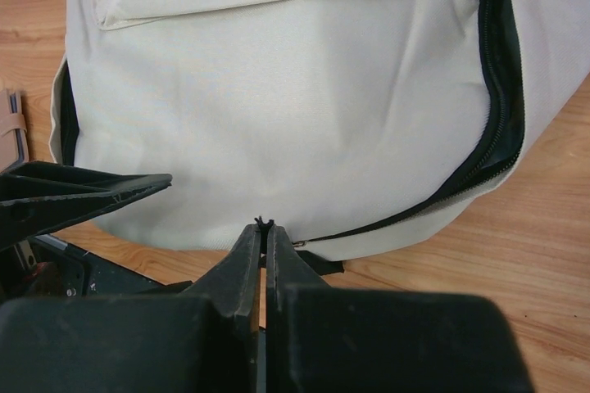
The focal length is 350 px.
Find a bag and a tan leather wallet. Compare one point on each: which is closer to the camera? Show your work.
Bag: at (332, 116), depth ≈ 20.5 cm
Tan leather wallet: at (6, 130), depth ≈ 46.4 cm
Comparison: 20.5 < 46.4
Closer to the camera: bag
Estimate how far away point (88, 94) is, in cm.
24.8
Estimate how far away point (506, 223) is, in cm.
21.5
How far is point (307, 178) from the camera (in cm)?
21.3
